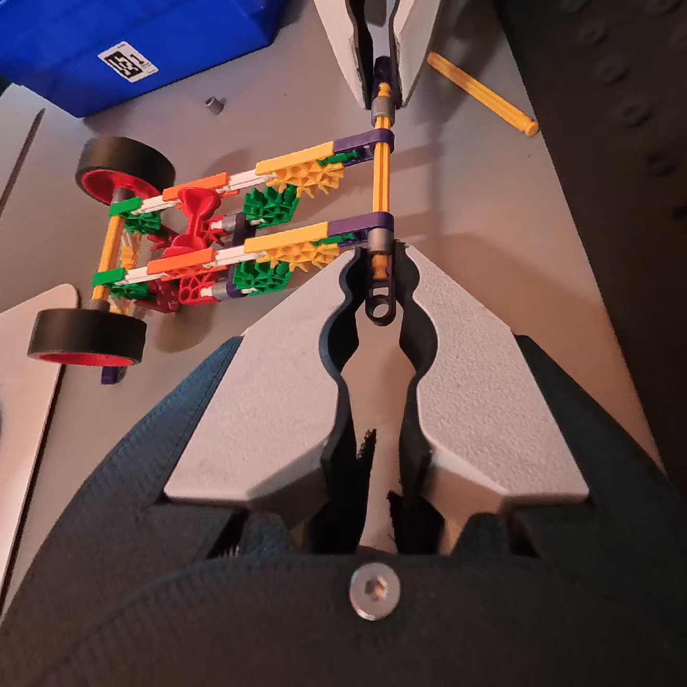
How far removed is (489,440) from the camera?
0.234 ft

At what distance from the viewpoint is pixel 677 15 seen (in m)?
0.124

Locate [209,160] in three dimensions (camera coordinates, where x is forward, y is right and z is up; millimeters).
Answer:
(286, -90, 130)

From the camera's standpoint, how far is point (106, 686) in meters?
0.049

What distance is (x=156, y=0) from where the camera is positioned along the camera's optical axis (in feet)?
0.897

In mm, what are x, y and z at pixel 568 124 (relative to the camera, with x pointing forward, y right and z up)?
(140, 84, 82)

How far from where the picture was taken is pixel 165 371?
0.780 ft

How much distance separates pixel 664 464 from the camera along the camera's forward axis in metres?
0.110

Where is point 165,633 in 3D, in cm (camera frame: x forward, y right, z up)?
(5.2, -1.9, -3.1)

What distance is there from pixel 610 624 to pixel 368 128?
225mm

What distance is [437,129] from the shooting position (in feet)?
0.624

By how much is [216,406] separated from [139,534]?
0.91 inches

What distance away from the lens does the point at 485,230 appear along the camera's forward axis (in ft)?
0.530

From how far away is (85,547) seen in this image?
0.210ft
